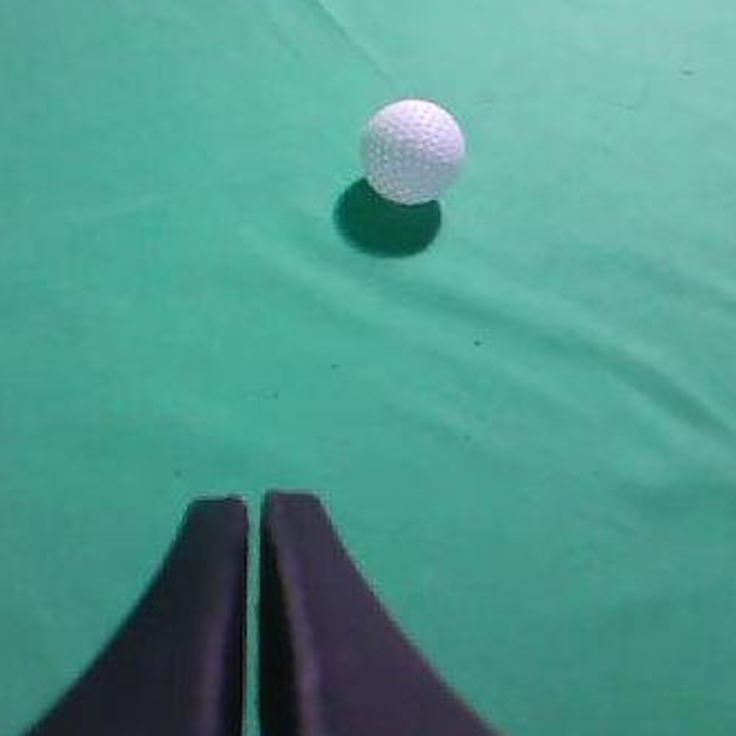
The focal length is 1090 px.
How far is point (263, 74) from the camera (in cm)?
48.7
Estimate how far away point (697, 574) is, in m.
0.333
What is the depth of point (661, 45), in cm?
52.6
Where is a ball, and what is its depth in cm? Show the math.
Position in the image: (412, 145)
Opposite edges: (361, 152), (463, 152)
Apparent span = 463 - 361 = 102 px
True span: about 3.8 cm
Distance from the camera = focal length * true span / apparent span = 1090 * 3.8 / 102 = 40.6 cm
